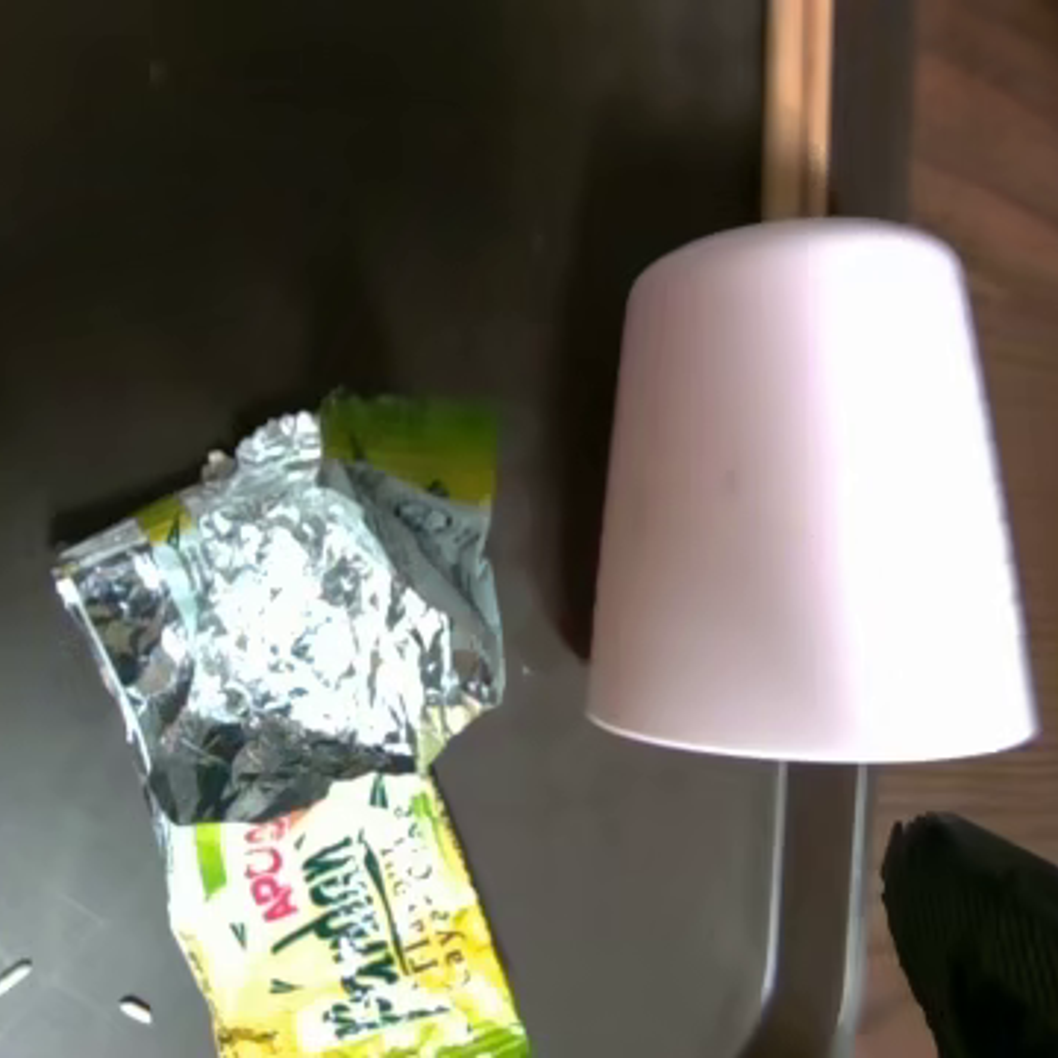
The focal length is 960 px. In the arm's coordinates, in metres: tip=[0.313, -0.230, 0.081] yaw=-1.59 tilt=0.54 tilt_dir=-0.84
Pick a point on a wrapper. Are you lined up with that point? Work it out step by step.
Wrapper: pixel (286, 601)
Where the gripper would land: (264, 694)
Error right in the picture ≈ 0.004 m
Error up in the picture ≈ 0.016 m
Picture right, in the arm's axes = (cos(yaw), sin(yaw)) = (cos(-1.59), sin(-1.59)) = (-0.019, -1.000)
Picture up, in the arm's axes = (-sin(yaw), cos(yaw)) = (1.000, -0.019)
Move = error right * picture right + error up * picture up = 0.004 * (-0.019, -1.000) + 0.016 * (1.000, -0.019) = (0.016, -0.004) m
Goal = tip + move = (0.313, -0.230) + (0.016, -0.004) = (0.329, -0.234) m
Length of the move = sqrt(0.016^2 + (-0.004)^2) = 0.016 m
Lined up (within 0.02 m)? 0.016 < 0.02, so yes
